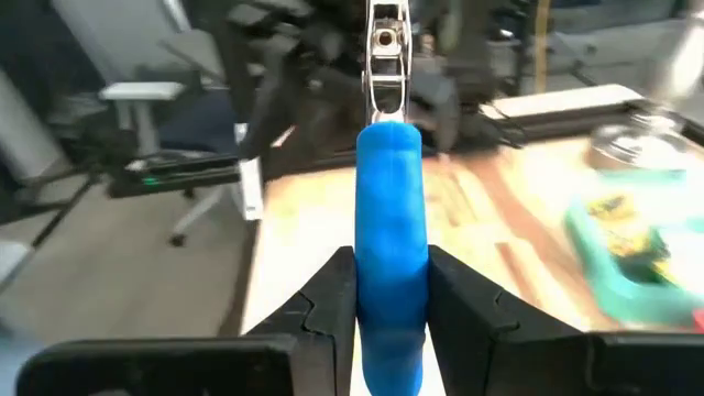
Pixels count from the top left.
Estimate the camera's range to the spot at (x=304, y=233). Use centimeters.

51.7 cm

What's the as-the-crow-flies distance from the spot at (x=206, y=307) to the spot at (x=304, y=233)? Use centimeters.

114.3 cm

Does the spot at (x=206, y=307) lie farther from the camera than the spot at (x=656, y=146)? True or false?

true

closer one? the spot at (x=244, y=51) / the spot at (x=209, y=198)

the spot at (x=244, y=51)

